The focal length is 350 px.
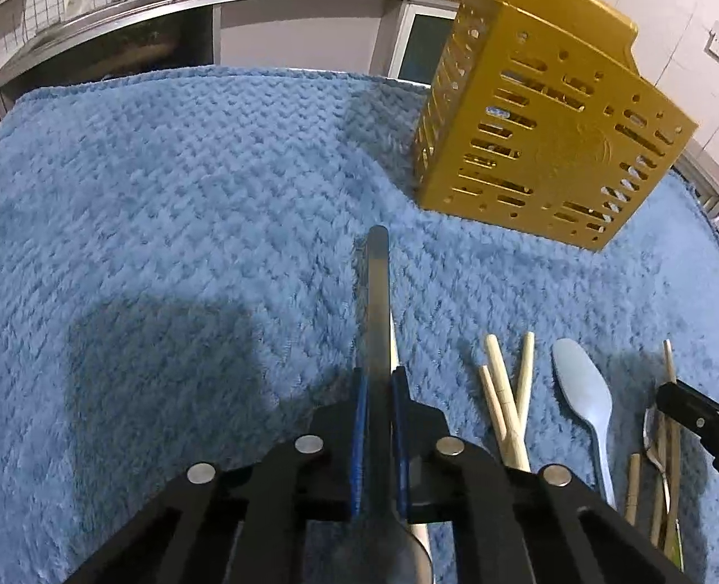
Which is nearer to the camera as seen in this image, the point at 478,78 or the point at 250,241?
the point at 478,78

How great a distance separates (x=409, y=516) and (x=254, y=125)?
24.7 cm

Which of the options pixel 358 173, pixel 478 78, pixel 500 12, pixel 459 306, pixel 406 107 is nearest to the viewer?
pixel 500 12

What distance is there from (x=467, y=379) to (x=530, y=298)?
0.067 m

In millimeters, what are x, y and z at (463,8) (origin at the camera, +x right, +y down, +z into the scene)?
(56, -162, 142)

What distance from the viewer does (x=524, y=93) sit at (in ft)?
0.430

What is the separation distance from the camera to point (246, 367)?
13.4cm

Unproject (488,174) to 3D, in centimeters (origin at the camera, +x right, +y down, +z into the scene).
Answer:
(7.1, -6.6, 17.6)

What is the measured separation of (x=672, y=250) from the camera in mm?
254

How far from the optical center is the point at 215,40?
2.088 ft

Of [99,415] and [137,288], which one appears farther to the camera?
[137,288]

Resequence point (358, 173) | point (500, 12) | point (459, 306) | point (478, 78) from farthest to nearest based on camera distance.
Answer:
1. point (358, 173)
2. point (459, 306)
3. point (478, 78)
4. point (500, 12)

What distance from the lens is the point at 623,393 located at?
0.154 meters

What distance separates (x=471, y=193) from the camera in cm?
18.9

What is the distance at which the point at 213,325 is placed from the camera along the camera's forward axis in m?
0.141

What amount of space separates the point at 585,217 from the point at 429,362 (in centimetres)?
14.9

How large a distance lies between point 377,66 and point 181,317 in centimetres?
121.1

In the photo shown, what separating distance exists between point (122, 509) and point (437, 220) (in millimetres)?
216

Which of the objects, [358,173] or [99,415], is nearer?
[99,415]

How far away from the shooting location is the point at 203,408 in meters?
0.121

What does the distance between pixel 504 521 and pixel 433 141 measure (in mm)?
186

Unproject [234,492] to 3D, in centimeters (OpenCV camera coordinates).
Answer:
(-2.9, 4.5, 6.5)

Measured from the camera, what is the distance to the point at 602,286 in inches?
7.74
